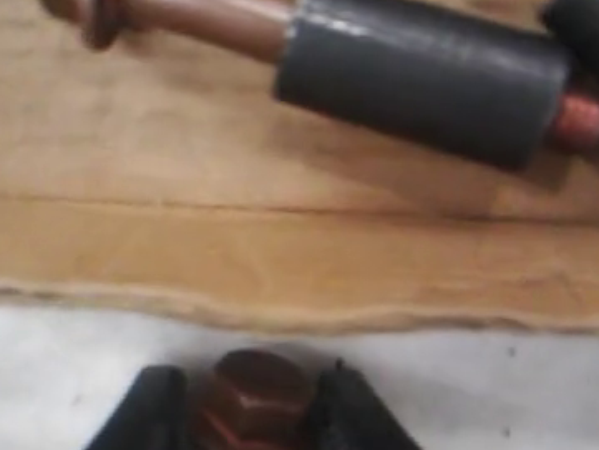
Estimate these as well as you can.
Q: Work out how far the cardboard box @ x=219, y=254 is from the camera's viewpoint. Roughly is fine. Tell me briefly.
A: Somewhere near 10 cm.
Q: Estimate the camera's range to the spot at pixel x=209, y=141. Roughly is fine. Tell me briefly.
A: It's 12 cm away.
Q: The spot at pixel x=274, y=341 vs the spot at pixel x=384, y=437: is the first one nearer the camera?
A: No
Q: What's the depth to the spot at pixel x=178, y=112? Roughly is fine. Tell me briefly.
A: Maybe 12 cm.
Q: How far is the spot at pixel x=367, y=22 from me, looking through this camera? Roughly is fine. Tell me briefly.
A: The depth is 10 cm.
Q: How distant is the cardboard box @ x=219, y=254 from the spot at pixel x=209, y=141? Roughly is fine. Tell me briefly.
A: Roughly 2 cm in a straight line.
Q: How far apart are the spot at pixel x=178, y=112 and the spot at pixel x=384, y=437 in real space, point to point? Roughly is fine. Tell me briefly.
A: Just about 6 cm.
